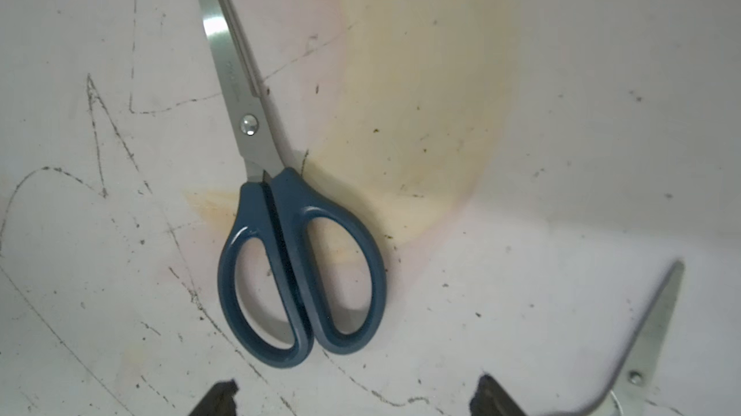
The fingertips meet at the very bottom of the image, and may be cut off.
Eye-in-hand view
To bring the tool in line with the small black scissors near (639,380), nudge it right.
For the TCP to aim directly at the blue-handled scissors near (269,154), the required in-plane correction is 3.2 centimeters left and 3.0 centimeters up.
The fingertips would come level with the small black scissors near (639,380) after a forward move of 3.0 centimeters.
Projected onto the approach axis, the distance from the fingertips to the blue-handled scissors near (269,154) comes to 7.5 centimeters.
